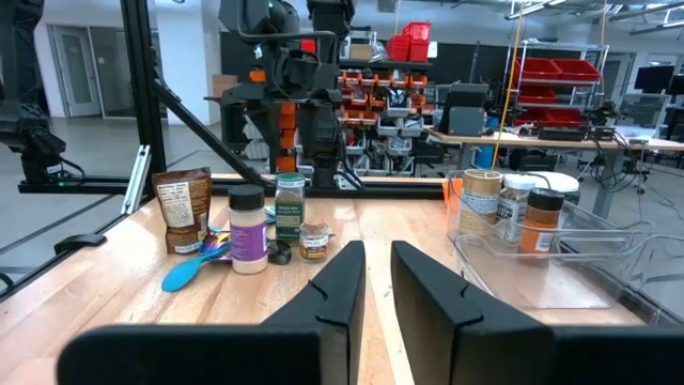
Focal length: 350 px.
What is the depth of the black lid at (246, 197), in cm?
42.2
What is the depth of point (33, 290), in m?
0.397
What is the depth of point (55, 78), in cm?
457.8
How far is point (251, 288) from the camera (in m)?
0.417
